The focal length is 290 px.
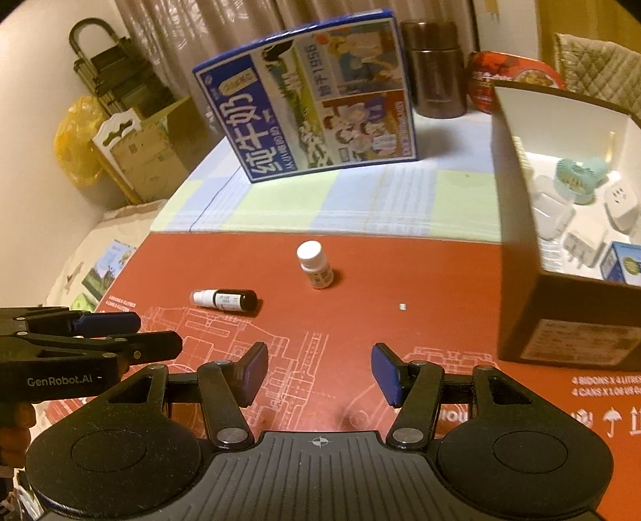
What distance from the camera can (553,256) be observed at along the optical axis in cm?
23.6

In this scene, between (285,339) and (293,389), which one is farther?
(285,339)

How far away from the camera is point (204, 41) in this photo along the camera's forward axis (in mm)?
1187

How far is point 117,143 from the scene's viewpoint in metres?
1.068

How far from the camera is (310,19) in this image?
3.303 ft

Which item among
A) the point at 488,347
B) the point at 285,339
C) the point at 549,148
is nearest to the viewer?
the point at 488,347

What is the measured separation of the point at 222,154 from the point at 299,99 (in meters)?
0.324

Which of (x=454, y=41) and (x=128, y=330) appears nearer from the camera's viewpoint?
(x=128, y=330)

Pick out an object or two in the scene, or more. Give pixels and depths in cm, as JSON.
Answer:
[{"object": "white cap", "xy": [204, 298], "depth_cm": 32.7}, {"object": "small white pill bottle", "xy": [315, 265], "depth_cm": 28.8}, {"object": "dark brown canister", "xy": [437, 68], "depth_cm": 39.8}, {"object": "brown box", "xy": [561, 321], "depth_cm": 14.2}]

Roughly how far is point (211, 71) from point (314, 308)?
342 mm

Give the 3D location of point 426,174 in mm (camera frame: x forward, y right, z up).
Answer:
(379, 147, 143)

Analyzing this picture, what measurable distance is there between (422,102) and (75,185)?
1690 millimetres

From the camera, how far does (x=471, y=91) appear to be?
1.439ft

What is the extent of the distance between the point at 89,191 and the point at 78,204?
0.340 feet

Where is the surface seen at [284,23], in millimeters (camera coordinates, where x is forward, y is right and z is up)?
(1030, -165, 1194)

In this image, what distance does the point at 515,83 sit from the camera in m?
0.276

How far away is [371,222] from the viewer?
13.72 inches

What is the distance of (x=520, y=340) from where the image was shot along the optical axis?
0.176m
